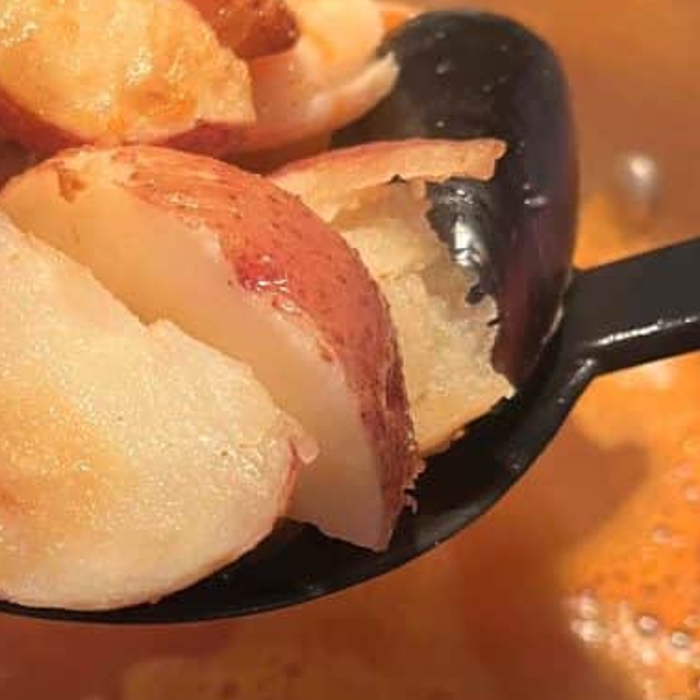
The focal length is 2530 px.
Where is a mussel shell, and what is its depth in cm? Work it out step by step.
Position in the image: (525, 180)
Opposite edges: (449, 12), (528, 375)
Size in pixels = √((528 − 449)² + (375 − 12)²) = 371 px
Real size ≈ 4.4 cm
Distance = focal length × real size ÷ size in pixels = 2530 × 4.4 ÷ 371 = 30.0 cm
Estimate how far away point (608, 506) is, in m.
0.347
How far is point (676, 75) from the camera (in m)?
0.355
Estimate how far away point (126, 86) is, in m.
0.277
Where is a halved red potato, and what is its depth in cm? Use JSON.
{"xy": [30, 417], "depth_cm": 25.8}
